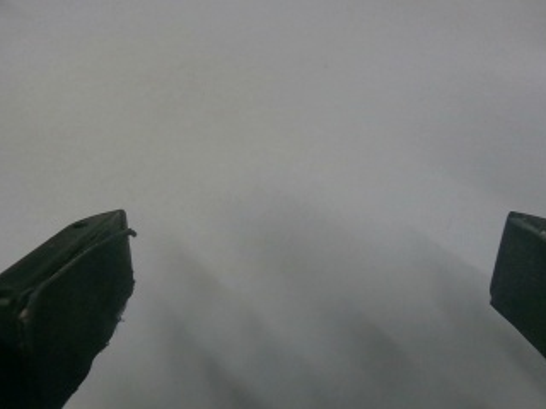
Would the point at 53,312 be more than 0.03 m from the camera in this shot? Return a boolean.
true
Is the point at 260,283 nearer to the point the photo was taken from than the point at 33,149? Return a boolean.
true
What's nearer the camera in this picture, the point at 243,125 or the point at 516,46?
point at 243,125
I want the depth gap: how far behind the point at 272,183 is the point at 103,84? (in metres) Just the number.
0.046
